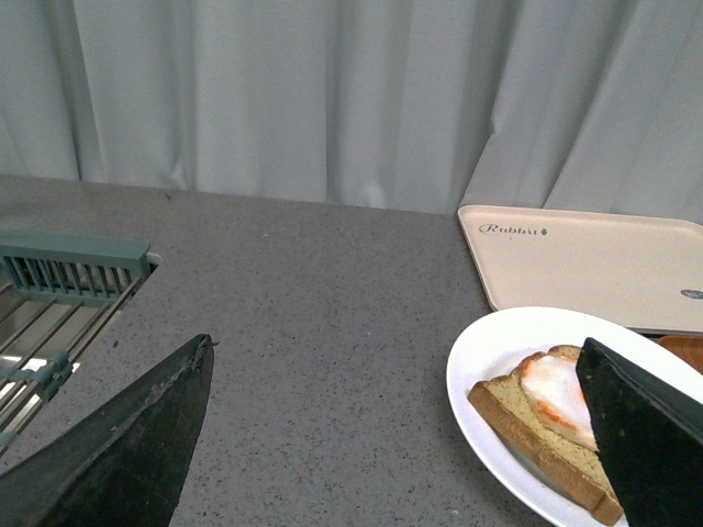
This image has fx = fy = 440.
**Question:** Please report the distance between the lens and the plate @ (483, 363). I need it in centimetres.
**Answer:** around 38.5 centimetres

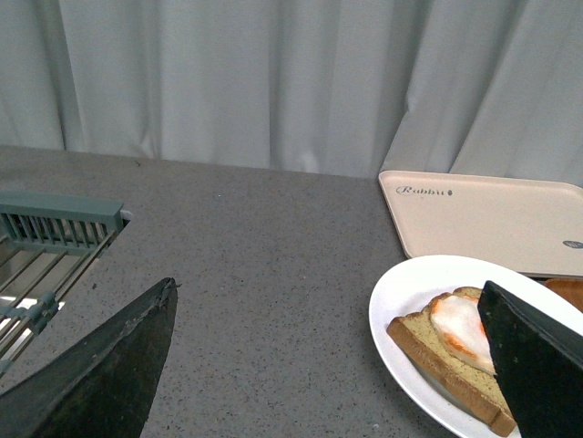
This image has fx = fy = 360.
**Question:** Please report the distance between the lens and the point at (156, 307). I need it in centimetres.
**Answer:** around 8.3 centimetres

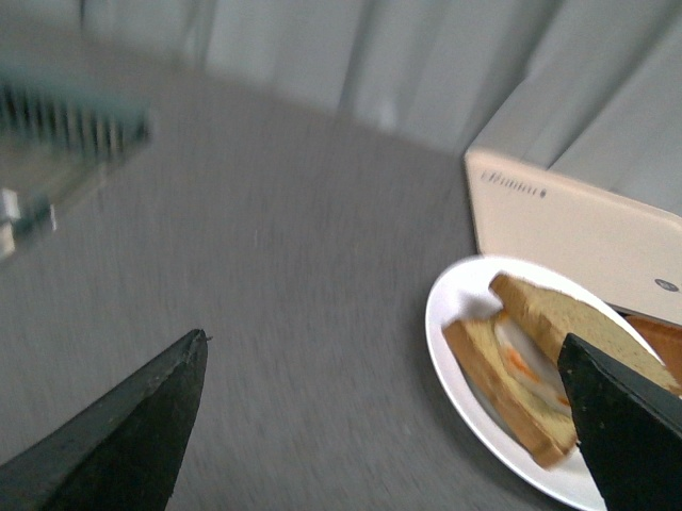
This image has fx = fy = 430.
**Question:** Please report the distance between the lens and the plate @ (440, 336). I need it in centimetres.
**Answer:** around 33.3 centimetres

